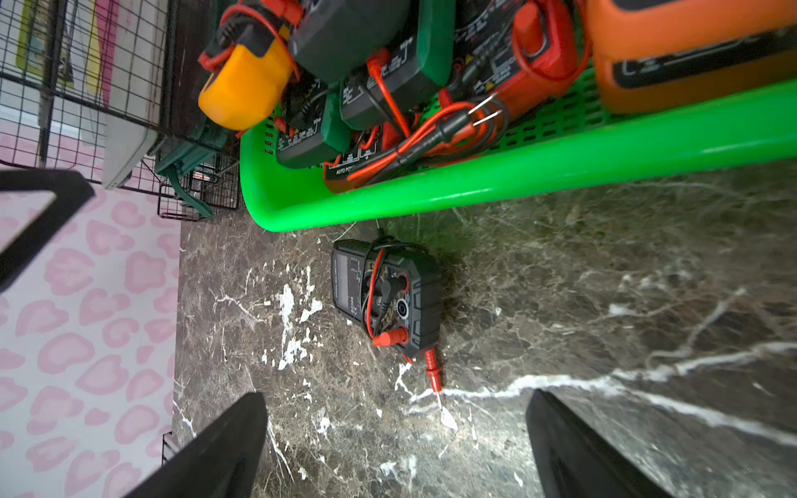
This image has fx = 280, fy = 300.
| Vertical TCP aim correction toward the green basket near (x=577, y=147) (wrist cam) | up |
| left/right shift for the black multimeter near (x=411, y=305) (cm; positive means right) | 0.9 |
| fingertips to the black multimeter near (x=411, y=305) along approach axis (cm) | 8.4 |
| TCP lateral offset to the green basket near (x=577, y=147) (cm; use signs: + is right) | 5.7 |
| TCP to the green basket near (x=577, y=147) along tool axis (cm) | 3.1 |
